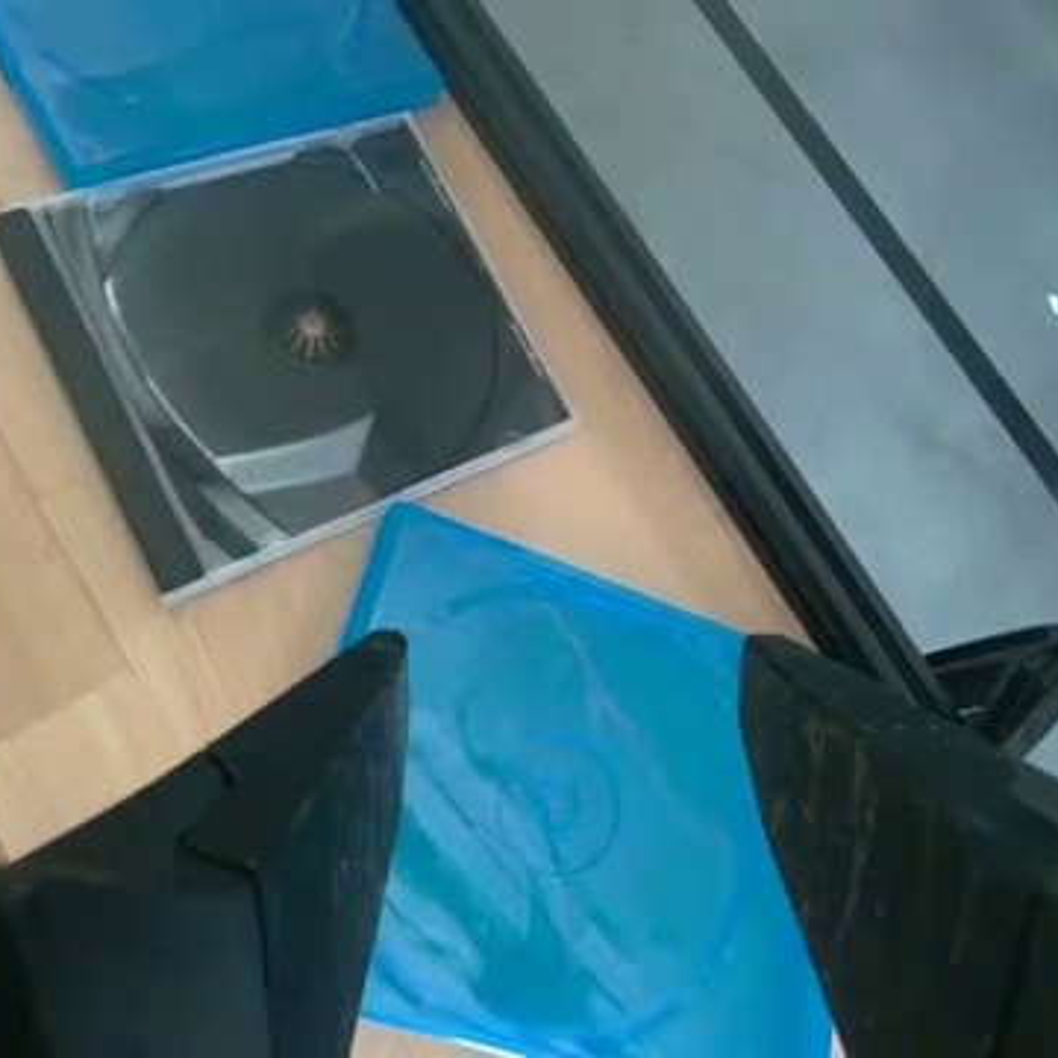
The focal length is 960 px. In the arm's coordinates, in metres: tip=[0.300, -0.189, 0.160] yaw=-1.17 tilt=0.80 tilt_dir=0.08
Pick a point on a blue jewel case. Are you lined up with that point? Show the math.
Blue jewel case: pixel (568, 747)
Spot straight below the gripper: (323, 826)
Gap right in the image ~ 0.071 m
Gap up in the image ~ 0.024 m
Image right, in the arm's axes = (cos(yaw), sin(yaw)) = (cos(-1.17), sin(-1.17)) = (0.390, -0.921)
Image up, in the arm's axes = (-sin(yaw), cos(yaw)) = (0.921, 0.390)
Move = gap right * image right + gap up * image up = 0.071 * (0.390, -0.921) + 0.024 * (0.921, 0.390) = (0.050, -0.056) m
Goal = tip + move = (0.300, -0.189) + (0.050, -0.056) = (0.350, -0.245) m
Distance to move = sqrt(0.050**2 + (-0.056)**2) = 0.075 m
Lined up (within 0.02 m)? 0.075 >= 0.02, so no
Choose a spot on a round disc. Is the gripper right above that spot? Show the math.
Round disc: pixel (289, 339)
Spot straight below the gripper: (323, 826)
Gap right in the image ~ -0.022 m
Gap up in the image ~ 0.145 m
Image right, in the arm's axes = (cos(yaw), sin(yaw)) = (cos(-1.17), sin(-1.17)) = (0.390, -0.921)
Image up, in the arm's axes = (-sin(yaw), cos(yaw)) = (0.921, 0.390)
Move = gap right * image right + gap up * image up = -0.022 * (0.390, -0.921) + 0.145 * (0.921, 0.390) = (0.125, 0.077) m
Goal = tip + move = (0.300, -0.189) + (0.125, 0.077) = (0.425, -0.112) m
Distance to move = sqrt(0.125**2 + 0.077**2) = 0.147 m
Lined up (within 0.02 m)? 0.147 >= 0.02, so no
